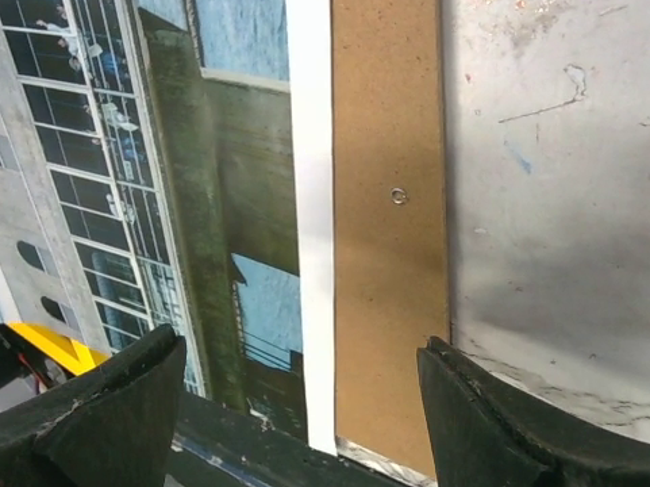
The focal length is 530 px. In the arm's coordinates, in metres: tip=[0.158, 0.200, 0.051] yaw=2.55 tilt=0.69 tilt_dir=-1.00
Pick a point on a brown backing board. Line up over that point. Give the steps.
Brown backing board: pixel (389, 246)
Going straight down, the gripper lands at: (368, 287)
Offset right in the image ≈ 0.007 m
Offset up in the image ≈ 0.018 m
Image right, in the arm's axes = (cos(yaw), sin(yaw)) = (cos(2.55), sin(2.55)) = (-0.830, 0.558)
Image up, in the arm's axes = (-sin(yaw), cos(yaw)) = (-0.558, -0.830)
Move = offset right * image right + offset up * image up = 0.007 * (-0.830, 0.558) + 0.018 * (-0.558, -0.830) = (-0.016, -0.011) m
Target = tip + move = (0.158, 0.200) + (-0.016, -0.011) = (0.142, 0.189) m
Length of the move = sqrt((-0.016)^2 + (-0.011)^2) = 0.019 m
Lined up already (within 0.02 m)? 0.019 < 0.02, so yes
